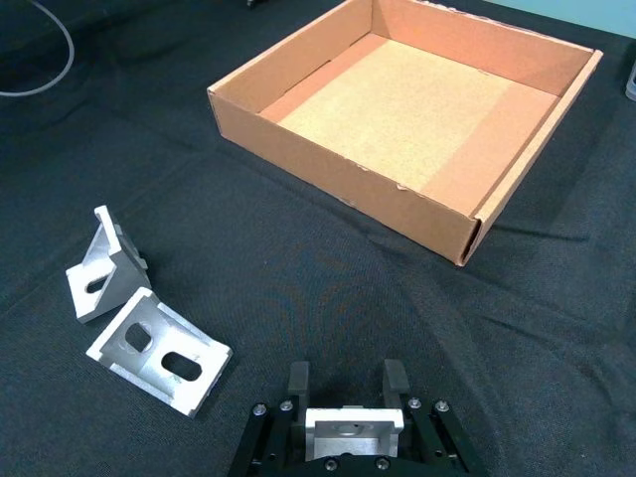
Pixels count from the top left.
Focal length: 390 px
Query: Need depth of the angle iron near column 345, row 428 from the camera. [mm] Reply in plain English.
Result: In this image, the depth of the angle iron near column 345, row 428 is roughly 131 mm.
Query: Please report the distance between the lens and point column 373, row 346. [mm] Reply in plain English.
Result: In this image, the depth of point column 373, row 346 is roughly 201 mm.
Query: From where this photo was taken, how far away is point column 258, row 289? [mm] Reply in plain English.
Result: In this image, the depth of point column 258, row 289 is roughly 221 mm.
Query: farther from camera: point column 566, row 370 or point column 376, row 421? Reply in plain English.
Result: Out of point column 566, row 370 and point column 376, row 421, the one further from the camera is point column 566, row 370.
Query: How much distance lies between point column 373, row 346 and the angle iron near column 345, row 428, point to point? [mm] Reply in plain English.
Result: Measured point to point, point column 373, row 346 and the angle iron near column 345, row 428 are 73 mm apart.
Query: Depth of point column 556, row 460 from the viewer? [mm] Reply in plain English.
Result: Seen from the camera, point column 556, row 460 lies at a depth of 169 mm.
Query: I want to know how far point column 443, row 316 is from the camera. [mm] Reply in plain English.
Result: Point column 443, row 316 has a depth from the camera of 209 mm.
